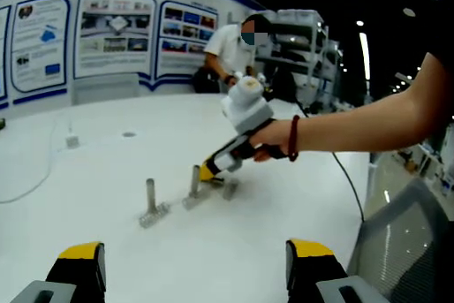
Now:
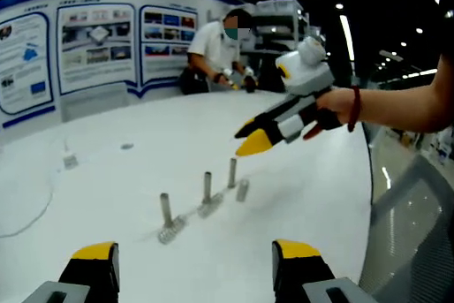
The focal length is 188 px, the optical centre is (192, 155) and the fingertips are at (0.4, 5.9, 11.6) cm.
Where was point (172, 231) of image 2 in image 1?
[155, 217]
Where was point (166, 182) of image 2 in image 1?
[158, 171]
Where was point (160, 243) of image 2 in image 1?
[141, 226]
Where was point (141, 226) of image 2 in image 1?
[128, 211]
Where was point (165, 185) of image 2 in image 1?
[156, 174]
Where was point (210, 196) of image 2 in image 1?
[197, 190]
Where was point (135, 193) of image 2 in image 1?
[127, 179]
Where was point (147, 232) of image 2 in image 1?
[131, 216]
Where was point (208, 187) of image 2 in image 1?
[195, 181]
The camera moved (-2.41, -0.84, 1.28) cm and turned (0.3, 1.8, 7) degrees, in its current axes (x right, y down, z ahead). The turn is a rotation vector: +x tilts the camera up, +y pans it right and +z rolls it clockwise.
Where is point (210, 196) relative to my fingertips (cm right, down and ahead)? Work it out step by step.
Match in image 1: (197, 190)
Lens distortion: small
Without the rotation = (197, 190) rotated by (-0.3, -1.8, -7) degrees = (195, 190)
Disparity in x = 195 - 210 = -15 px
Pixels from centre = 195 - 192 = 3 px
Depth = (focal length * move right - pixels from centre * move ahead) / disparity = (188 * (-2.41) - 3 * 1.28) / (-15) = (-453.08 - 3.84) / (-15) = -456.92 / (-15) = 30.5 cm
Right of the camera ≈ 3.0 cm
Down from the camera ≈ 6.8 cm
From the fingertips = (right, down, depth) - fingertips = (3.0, 6.8, 30.5) - (0.4, 5.9, 11.6) = (2.6, 0.9, 18.9) cm
Would closing now pinch that exact spot? no
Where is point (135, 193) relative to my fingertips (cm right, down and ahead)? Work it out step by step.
Match in image 1: (127, 179)
Lens distortion: too large to triangulate
Estimated depth ≈ 33.2 cm
Right of the camera ≈ -10.5 cm
Down from the camera ≈ 7.1 cm
From the fingertips = (right, down, depth) - fingertips = (-10.5, 7.1, 33.2) - (0.4, 5.9, 11.6) = (-10.9, 1.2, 21.6) cm
Would closing now pinch that exact spot? no
